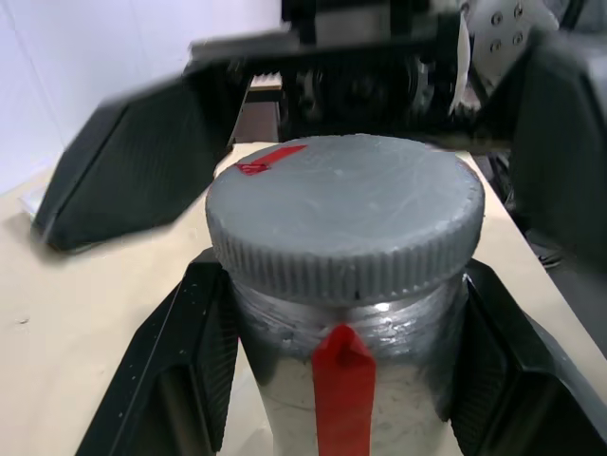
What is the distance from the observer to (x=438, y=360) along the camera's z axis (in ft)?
0.214

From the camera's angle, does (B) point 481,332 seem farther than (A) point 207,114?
No

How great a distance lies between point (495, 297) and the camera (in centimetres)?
6.7

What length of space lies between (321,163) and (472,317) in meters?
0.040

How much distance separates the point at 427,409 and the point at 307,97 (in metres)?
0.089

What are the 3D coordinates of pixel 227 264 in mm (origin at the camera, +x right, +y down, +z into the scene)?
(-12, 6, 61)

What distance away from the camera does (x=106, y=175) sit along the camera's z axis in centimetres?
6.6

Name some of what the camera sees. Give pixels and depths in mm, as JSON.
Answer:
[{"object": "jar", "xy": [346, 400], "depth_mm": 64}]

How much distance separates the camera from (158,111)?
75mm

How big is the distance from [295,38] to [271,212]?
0.064 m

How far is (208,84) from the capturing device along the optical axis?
0.316ft

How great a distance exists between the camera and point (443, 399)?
0.071 meters

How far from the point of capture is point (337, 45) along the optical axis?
9.8 cm

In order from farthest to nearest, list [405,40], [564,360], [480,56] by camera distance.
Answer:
[480,56], [405,40], [564,360]

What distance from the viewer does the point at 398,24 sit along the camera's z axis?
9.3cm

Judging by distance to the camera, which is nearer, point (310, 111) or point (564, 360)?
point (564, 360)

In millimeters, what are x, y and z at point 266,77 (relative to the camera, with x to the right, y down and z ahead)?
(-11, -44, 108)
